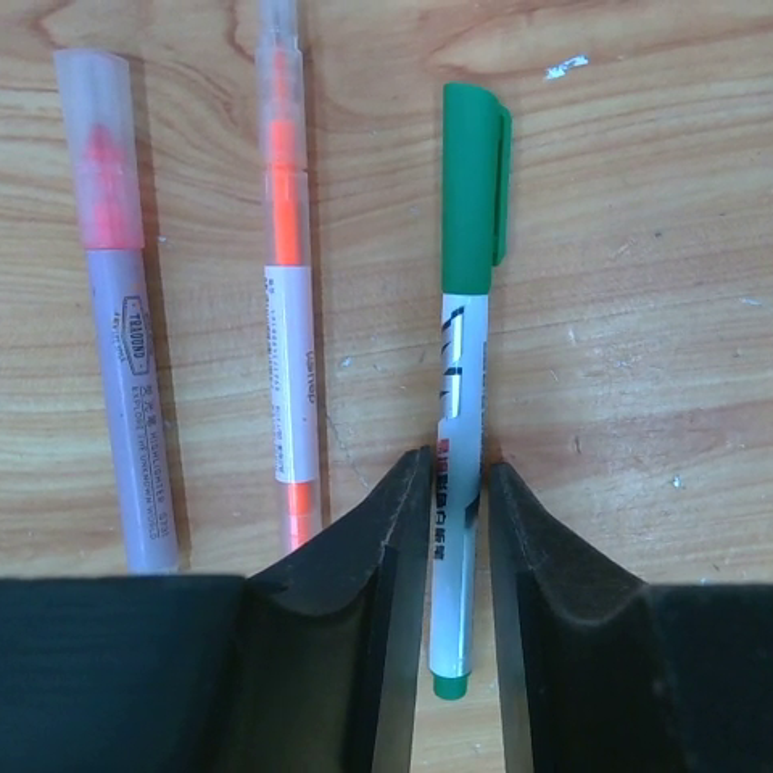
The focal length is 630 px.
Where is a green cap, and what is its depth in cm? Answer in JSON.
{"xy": [475, 121], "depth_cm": 12.7}
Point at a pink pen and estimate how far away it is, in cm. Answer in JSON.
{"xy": [92, 76], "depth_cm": 12.7}
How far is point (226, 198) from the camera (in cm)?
13.9
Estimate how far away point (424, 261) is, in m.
0.142
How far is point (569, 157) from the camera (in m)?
0.137
